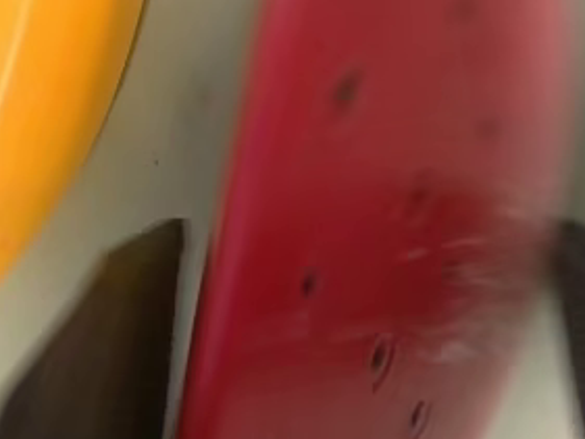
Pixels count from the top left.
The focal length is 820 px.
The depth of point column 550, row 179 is 0.13 m.
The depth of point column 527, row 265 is 0.13 m.
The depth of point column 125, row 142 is 0.15 m.
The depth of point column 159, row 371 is 0.11 m.
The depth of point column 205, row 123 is 0.15 m.
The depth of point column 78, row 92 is 0.14 m.
